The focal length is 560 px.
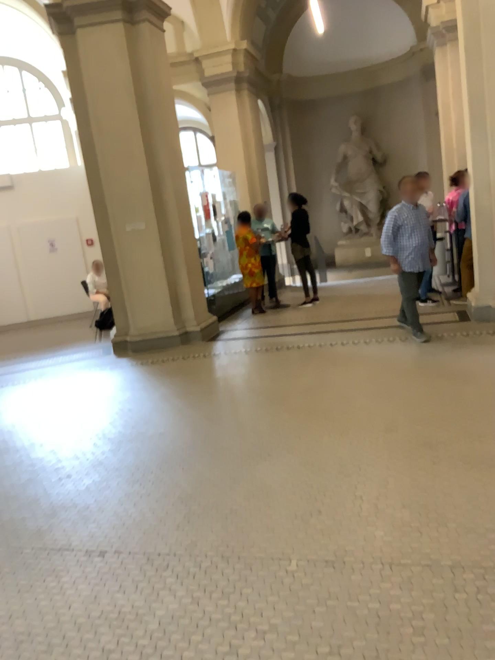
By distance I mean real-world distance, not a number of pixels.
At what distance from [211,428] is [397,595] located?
7.29ft

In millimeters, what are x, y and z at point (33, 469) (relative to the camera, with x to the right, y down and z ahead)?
(-1476, 969, 3814)

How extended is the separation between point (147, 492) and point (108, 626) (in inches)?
43.5

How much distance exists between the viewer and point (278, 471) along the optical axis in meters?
3.28

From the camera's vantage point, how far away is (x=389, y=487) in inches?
115

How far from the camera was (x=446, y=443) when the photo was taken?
333cm

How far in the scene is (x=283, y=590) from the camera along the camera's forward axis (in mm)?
2223

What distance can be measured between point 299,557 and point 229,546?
0.34 metres

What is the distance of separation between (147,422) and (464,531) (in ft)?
8.72

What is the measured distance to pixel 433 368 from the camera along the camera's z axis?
4.76 meters

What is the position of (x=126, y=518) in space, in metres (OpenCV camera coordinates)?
(-0.66, 1.02, 2.99)

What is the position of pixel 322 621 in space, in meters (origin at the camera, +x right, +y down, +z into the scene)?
(0.27, 1.07, 2.03)

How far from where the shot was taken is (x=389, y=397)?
4.26 m

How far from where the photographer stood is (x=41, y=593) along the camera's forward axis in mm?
2447

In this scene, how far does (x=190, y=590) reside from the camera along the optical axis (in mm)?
2309

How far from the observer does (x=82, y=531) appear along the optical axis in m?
2.92
